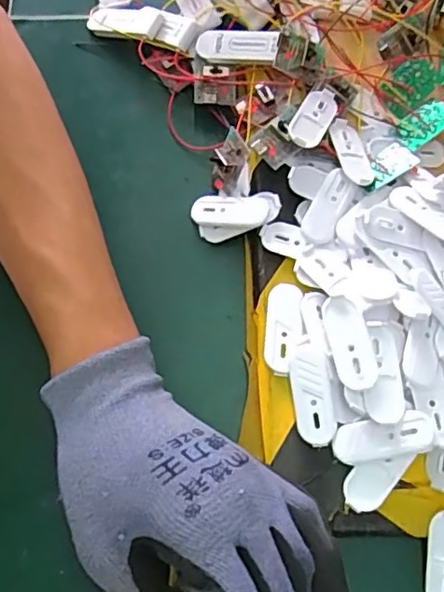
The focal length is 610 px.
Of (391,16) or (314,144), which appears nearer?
(314,144)

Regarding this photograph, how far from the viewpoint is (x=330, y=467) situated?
30.7 centimetres

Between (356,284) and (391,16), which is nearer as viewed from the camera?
(356,284)

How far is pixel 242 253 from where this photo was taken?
35.3cm

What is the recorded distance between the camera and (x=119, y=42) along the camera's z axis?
0.397 meters

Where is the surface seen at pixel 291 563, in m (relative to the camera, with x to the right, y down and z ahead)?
(0.029, 0.111, 0.260)

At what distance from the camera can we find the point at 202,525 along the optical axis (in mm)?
242

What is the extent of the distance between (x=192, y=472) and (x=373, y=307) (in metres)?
0.124

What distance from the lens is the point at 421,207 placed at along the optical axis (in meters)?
0.326

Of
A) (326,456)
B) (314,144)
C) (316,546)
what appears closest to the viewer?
(316,546)

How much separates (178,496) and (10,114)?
21.2cm

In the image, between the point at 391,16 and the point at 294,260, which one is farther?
the point at 391,16

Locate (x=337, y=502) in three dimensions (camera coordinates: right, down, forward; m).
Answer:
(0.056, 0.100, 0.303)

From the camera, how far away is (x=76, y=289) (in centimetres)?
29.2

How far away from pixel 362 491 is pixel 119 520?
0.395ft

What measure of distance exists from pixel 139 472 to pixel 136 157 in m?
0.201

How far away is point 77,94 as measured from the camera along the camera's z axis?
0.398 meters

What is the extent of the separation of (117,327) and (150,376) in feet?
0.095

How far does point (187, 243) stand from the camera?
36.5 centimetres

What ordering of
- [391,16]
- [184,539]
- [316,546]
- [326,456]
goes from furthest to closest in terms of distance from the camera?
1. [391,16]
2. [326,456]
3. [316,546]
4. [184,539]

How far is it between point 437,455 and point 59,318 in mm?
196

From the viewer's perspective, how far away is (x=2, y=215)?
1.007 feet

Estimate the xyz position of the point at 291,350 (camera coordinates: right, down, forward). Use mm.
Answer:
(36, 28, 320)
